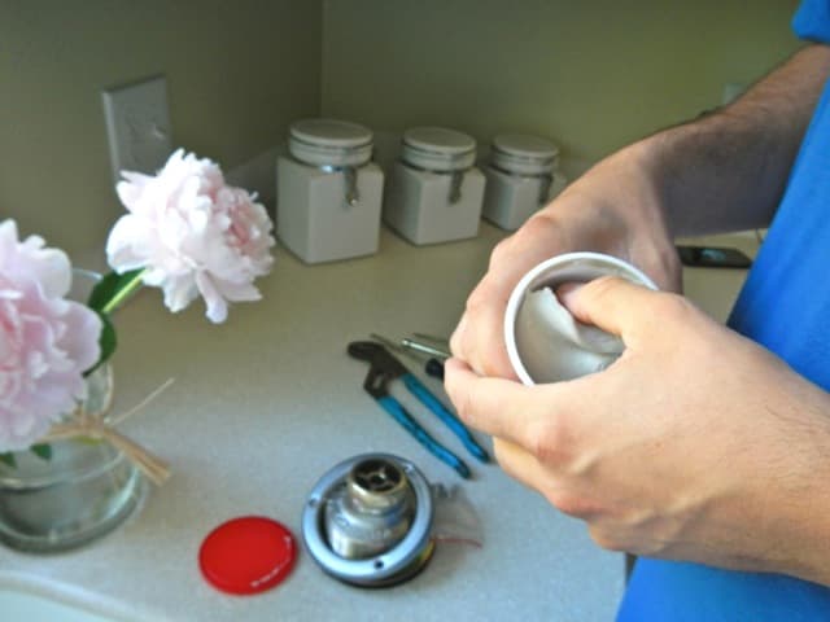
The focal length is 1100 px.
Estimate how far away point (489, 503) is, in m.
1.005
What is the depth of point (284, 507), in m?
0.978
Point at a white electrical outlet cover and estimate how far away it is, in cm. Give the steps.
Position in the image: (138, 126)
Opposite edges: (135, 170), (140, 82)
Apparent size = sqrt((140 - 135)^2 + (170 - 82)^2) = 88 px
Real size ≈ 9.6 cm
Depth = focal length * real size / apparent size = 1100 * 9.6 / 88 = 120.0 cm
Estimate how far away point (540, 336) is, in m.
0.775
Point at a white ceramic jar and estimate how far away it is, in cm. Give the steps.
Position in the image: (328, 192)
Opposite edges: (327, 119), (330, 261)
Apparent size = sqrt((330 - 327)^2 + (261 - 119)^2) = 142 px
Real size ≈ 17.4 cm
Depth = focal length * real size / apparent size = 1100 * 17.4 / 142 = 134.8 cm
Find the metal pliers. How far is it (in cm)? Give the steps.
Position in the image: (400, 414)
Opposite edges: (352, 342), (483, 461)
Apparent size = sqrt((483 - 352)^2 + (461 - 342)^2) = 177 px
Real size ≈ 18.3 cm
Depth = focal length * real size / apparent size = 1100 * 18.3 / 177 = 113.7 cm
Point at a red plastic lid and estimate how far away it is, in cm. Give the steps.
Position in the image: (248, 555)
Opposite edges: (199, 564), (296, 546)
Apparent size = sqrt((296 - 199)^2 + (564 - 546)^2) = 99 px
Real size ≈ 8.3 cm
Depth = focal length * real size / apparent size = 1100 * 8.3 / 99 = 92.2 cm
